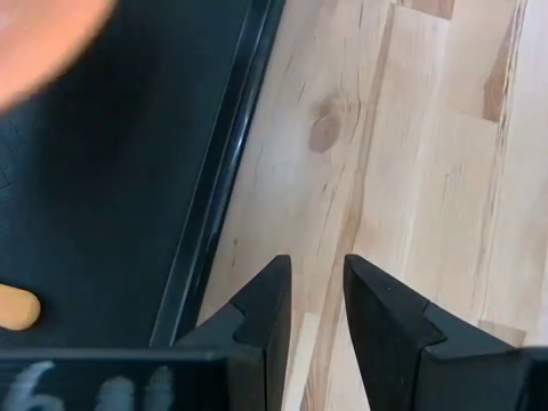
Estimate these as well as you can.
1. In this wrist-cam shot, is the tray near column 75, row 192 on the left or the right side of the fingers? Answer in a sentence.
To center on the tray near column 75, row 192, the arm must translate left.
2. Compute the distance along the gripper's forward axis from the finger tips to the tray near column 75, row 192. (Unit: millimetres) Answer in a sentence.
The forward distance from the fingertips along the tool axis to the tray near column 75, row 192 is 95 millimetres.
